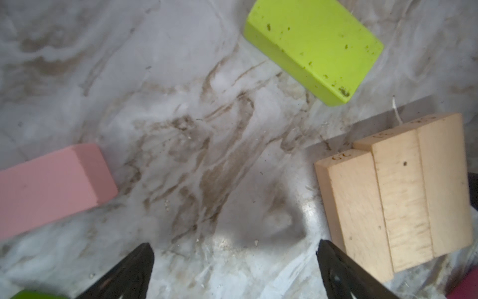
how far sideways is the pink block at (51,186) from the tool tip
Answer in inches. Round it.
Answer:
left by 3 in
